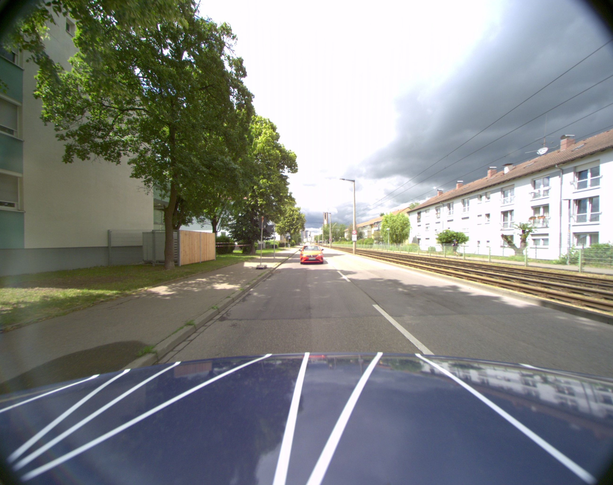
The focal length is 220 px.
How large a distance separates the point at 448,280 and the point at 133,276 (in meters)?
13.2

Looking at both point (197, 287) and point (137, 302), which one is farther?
point (197, 287)

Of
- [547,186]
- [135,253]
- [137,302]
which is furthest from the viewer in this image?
[547,186]

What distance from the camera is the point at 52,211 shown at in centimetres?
889

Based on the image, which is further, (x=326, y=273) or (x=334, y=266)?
(x=334, y=266)

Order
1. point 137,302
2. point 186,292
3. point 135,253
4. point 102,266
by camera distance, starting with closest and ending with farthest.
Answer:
1. point 137,302
2. point 186,292
3. point 102,266
4. point 135,253

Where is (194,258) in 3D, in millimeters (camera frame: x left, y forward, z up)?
(6660, 12731, -835)

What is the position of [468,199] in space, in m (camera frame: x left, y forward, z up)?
(-22.94, 30.75, 6.39)

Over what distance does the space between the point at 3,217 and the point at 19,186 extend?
126 centimetres

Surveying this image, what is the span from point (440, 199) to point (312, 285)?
3978 cm

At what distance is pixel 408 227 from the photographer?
1736 inches

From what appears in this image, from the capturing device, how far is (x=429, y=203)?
4324 centimetres

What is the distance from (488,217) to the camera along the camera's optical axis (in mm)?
27261

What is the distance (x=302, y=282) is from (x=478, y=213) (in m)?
30.4

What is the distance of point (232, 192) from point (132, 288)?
179 inches

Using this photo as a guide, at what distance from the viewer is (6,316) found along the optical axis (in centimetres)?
445

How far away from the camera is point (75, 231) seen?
976 centimetres

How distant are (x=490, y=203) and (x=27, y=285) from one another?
37.7 m

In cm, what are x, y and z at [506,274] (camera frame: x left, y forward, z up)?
(-1008, 1093, -149)

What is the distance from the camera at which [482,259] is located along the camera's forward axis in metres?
16.0

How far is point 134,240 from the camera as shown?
512 inches

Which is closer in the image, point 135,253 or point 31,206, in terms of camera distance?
point 31,206

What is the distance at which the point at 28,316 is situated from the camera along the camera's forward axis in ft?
14.6
